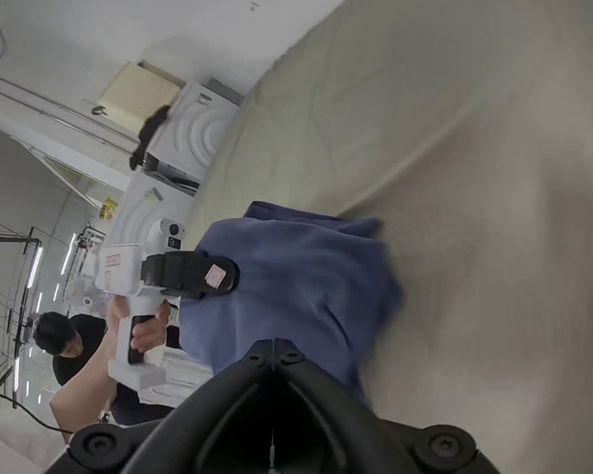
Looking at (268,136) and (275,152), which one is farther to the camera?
(268,136)

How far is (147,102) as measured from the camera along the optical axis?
1.274m

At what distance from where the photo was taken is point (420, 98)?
207mm

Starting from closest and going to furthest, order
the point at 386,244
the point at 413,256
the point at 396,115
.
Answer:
1. the point at 413,256
2. the point at 386,244
3. the point at 396,115

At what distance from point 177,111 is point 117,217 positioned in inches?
26.62

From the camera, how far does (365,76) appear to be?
303 mm

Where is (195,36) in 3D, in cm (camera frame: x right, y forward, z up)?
(-54.2, 104.0, 114.1)

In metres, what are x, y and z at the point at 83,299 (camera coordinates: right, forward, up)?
(-1.627, 1.434, -0.492)

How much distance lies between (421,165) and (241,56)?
1422mm

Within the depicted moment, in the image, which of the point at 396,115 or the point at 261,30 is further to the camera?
the point at 261,30

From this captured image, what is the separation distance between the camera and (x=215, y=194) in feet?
2.453

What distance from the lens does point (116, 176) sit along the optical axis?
1.878m

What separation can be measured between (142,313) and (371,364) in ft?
0.921

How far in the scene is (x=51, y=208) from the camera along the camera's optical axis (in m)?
3.738

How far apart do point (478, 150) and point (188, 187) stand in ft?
4.469

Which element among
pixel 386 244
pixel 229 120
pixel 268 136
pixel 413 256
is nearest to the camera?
pixel 413 256

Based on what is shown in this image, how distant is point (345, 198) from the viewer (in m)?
0.250

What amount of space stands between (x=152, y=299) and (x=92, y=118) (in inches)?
90.80

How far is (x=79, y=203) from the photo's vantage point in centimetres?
415.9

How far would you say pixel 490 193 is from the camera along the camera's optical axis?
0.132 meters

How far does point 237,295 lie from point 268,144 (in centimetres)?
38.9

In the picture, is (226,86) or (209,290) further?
(226,86)

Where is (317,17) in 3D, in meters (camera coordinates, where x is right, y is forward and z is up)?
(0.119, 0.829, 0.960)
